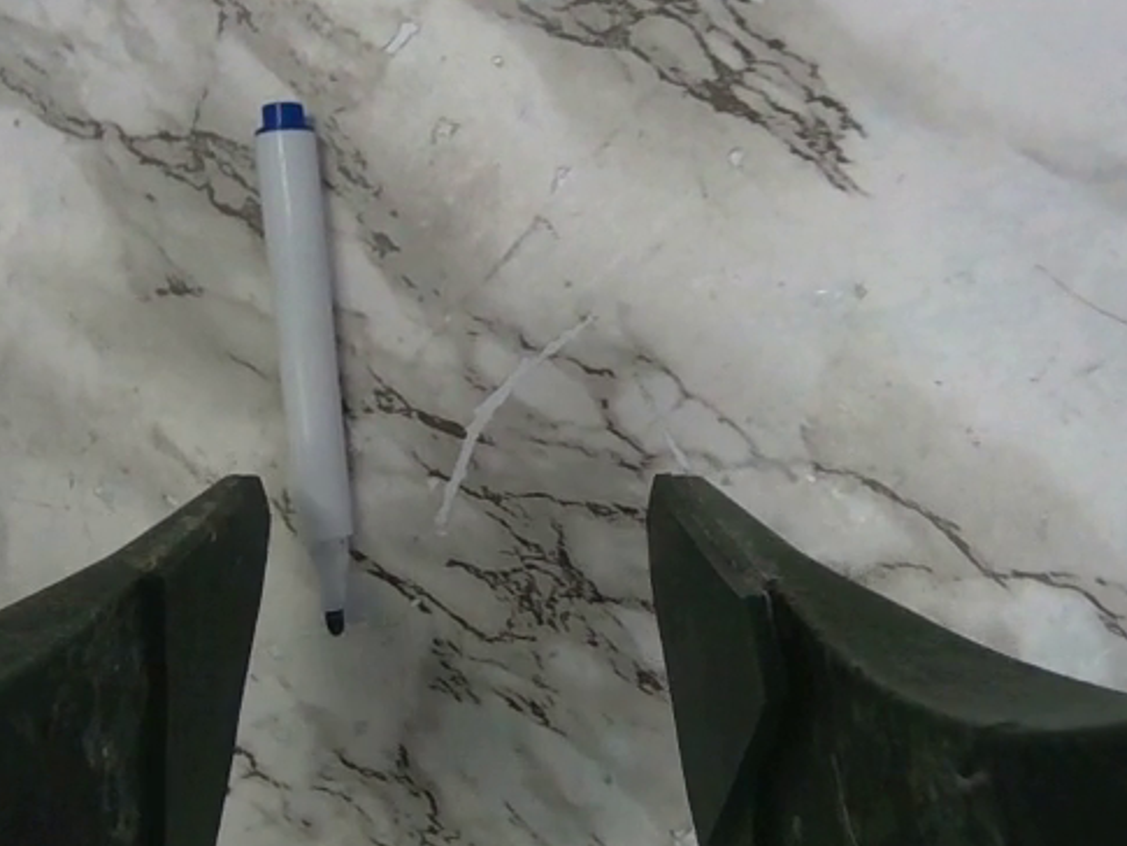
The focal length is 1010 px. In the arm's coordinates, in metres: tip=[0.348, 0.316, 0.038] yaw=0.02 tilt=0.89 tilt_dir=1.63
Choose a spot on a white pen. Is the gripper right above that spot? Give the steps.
White pen: pixel (289, 149)
Going straight down, the gripper lands at: (469, 482)
Error right in the picture ≈ -0.029 m
Error up in the picture ≈ 0.055 m
Picture right, in the arm's axes = (cos(yaw), sin(yaw)) = (cos(0.02), sin(0.02)) = (1.000, 0.020)
Picture up, in the arm's axes = (-sin(yaw), cos(yaw)) = (-0.020, 1.000)
Move = error right × picture right + error up × picture up = -0.029 × (1.000, 0.020) + 0.055 × (-0.020, 1.000) = (-0.030, 0.054) m
Target = tip + move = (0.348, 0.316) + (-0.030, 0.054) = (0.318, 0.370) m
Length of the move = √((-0.030)² + 0.054²) = 0.062 m
Lined up (within 0.02 m)? 0.062 ≥ 0.02, so no
